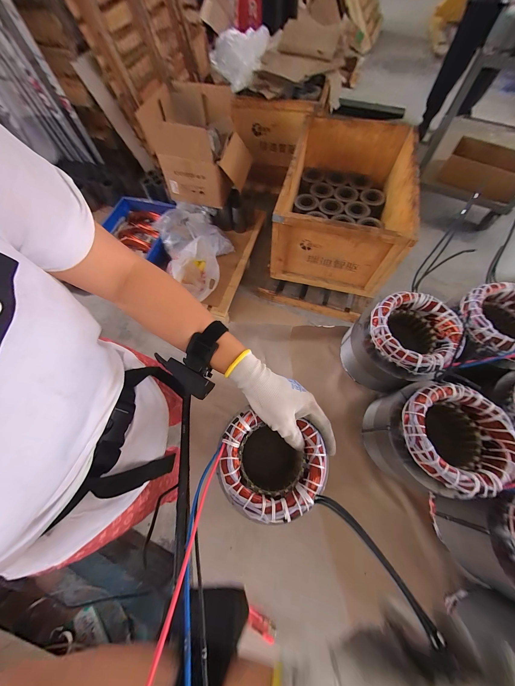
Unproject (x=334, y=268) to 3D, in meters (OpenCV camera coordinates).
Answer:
(0.418, -0.400, 1.263)

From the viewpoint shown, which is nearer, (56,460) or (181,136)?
(56,460)

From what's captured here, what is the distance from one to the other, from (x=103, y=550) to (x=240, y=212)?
188.6 centimetres

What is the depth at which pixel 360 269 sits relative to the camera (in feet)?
3.989

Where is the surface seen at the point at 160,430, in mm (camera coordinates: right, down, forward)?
(-158, 142, 381)

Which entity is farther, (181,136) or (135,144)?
(135,144)

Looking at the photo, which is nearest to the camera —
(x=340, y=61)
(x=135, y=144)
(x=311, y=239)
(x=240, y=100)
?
(x=311, y=239)

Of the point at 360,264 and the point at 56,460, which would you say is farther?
the point at 360,264

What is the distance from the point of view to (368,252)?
110.5 centimetres

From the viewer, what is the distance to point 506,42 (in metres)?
1.234

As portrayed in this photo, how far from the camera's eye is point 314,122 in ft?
4.506

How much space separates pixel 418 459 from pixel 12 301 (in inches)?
17.64

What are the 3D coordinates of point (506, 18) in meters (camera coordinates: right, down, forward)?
(1.293, -1.688, 1.217)

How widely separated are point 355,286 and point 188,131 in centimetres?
116.1

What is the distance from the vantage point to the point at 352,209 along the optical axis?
57.89 inches

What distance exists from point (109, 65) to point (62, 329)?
95.18 inches

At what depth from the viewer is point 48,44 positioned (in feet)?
4.729

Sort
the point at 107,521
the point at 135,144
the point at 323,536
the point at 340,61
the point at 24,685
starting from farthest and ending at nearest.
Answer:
1. the point at 135,144
2. the point at 340,61
3. the point at 323,536
4. the point at 107,521
5. the point at 24,685

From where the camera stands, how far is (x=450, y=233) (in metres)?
1.917

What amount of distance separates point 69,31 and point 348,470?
2631 millimetres

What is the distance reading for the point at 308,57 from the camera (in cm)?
151.5

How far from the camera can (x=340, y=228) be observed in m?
1.005

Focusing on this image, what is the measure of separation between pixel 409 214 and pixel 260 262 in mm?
964
